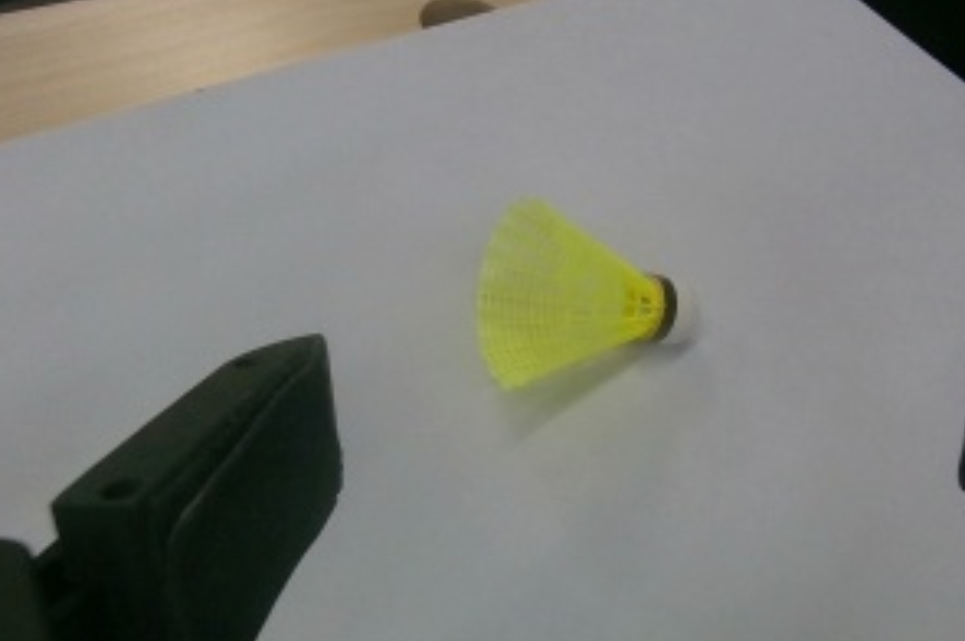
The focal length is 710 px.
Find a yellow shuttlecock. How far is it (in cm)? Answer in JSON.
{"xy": [538, 312], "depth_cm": 26.3}
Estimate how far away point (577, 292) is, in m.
0.246
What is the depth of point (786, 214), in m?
0.344
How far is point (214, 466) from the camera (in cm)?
6.7
